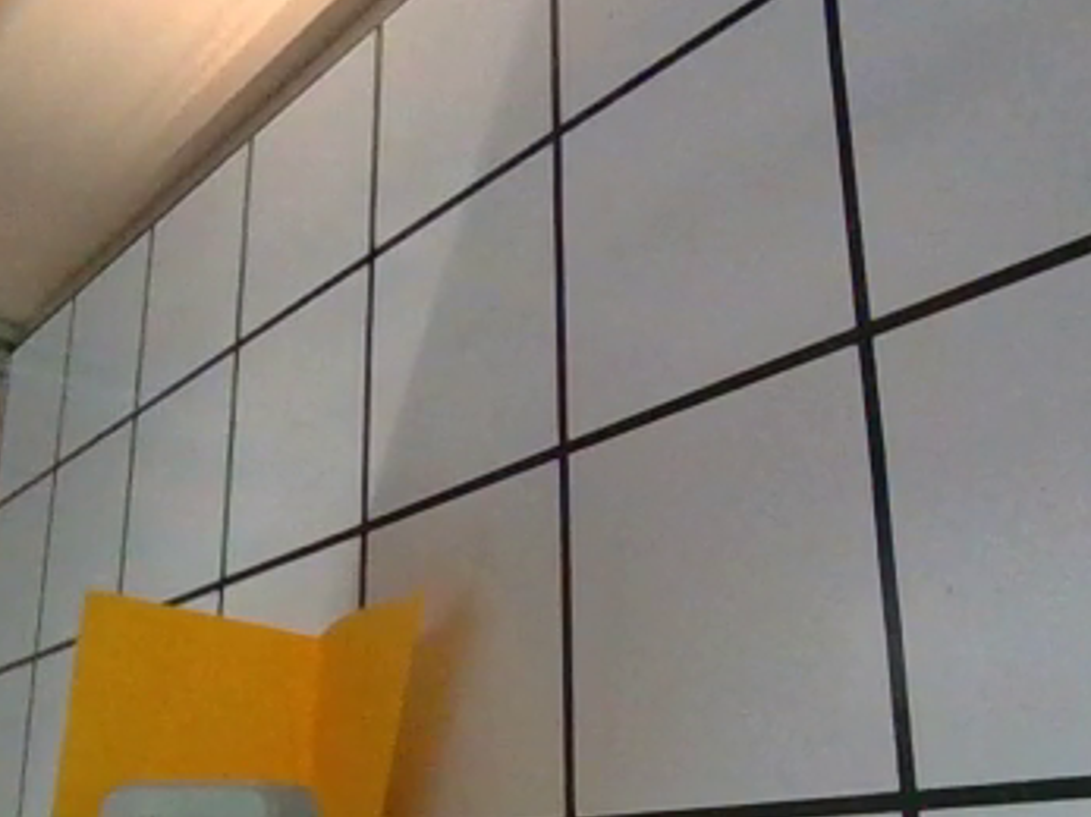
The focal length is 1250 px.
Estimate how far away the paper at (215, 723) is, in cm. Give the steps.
Actual size ≈ 9.0 cm
Opposite edges: (70, 701), (399, 752)
Size in pixels = sqrt((399 - 70)^2 + (752 - 701)^2) = 333 px
Distance = focal length * actual size / size in pixels = 1250 * 9.0 / 333 = 33.8 cm
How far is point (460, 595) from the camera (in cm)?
36.4
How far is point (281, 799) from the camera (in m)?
0.27
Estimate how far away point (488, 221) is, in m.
0.39
